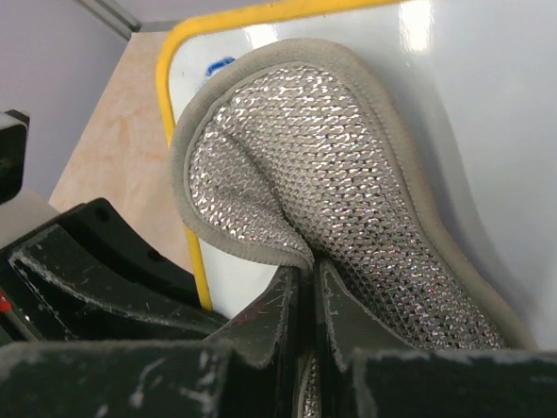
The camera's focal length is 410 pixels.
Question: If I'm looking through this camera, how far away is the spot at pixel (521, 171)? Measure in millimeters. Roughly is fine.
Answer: roughly 111 mm

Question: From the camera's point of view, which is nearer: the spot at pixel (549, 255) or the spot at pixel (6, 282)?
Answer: the spot at pixel (549, 255)

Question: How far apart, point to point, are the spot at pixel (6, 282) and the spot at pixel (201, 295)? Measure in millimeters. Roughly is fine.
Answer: roughly 76 mm

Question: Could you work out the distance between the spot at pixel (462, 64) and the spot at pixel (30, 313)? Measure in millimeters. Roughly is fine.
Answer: roughly 186 mm

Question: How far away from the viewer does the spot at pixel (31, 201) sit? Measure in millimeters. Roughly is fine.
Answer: roughly 204 mm

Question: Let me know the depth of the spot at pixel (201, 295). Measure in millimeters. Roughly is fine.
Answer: roughly 189 mm

